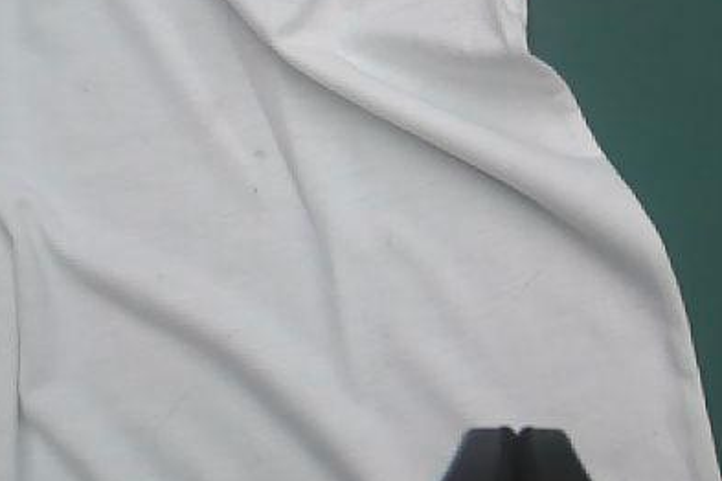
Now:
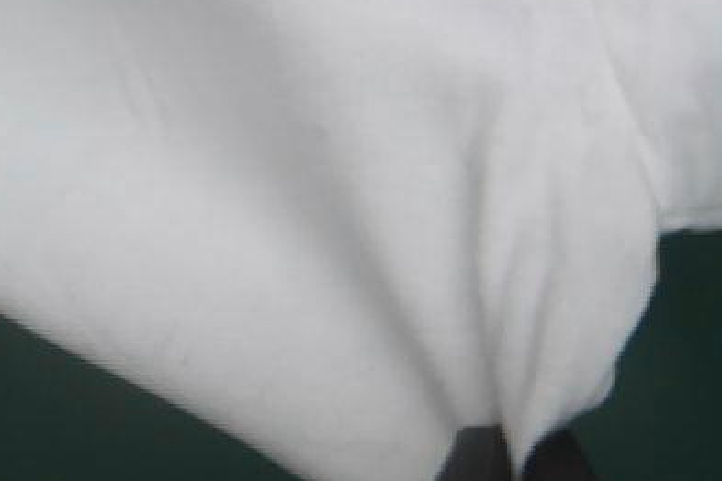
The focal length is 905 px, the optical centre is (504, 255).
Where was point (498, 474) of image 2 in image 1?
on the gripper
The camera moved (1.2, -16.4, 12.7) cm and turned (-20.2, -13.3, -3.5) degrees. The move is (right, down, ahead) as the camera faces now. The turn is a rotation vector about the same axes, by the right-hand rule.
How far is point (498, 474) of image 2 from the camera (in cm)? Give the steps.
Same point in image 1: it moves with the camera, so can't triangulate
Estimated depth ~ 10.4 cm
